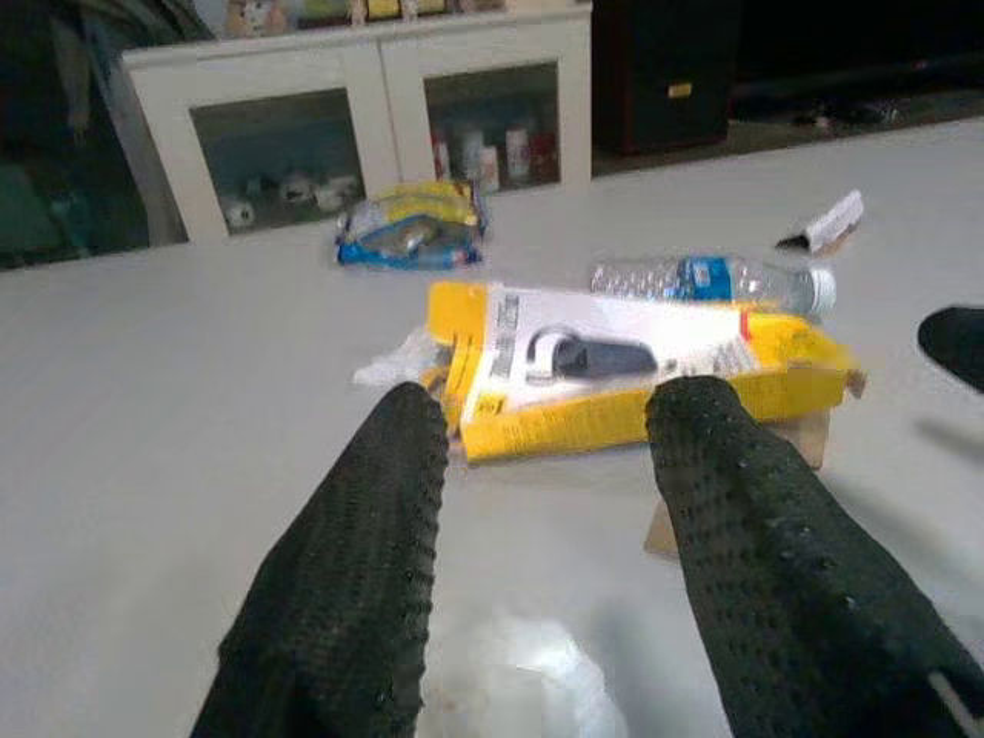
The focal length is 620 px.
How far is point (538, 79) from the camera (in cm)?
103.8
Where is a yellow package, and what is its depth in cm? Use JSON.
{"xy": [555, 372], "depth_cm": 34.0}
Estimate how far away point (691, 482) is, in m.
0.083
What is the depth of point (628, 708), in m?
0.194
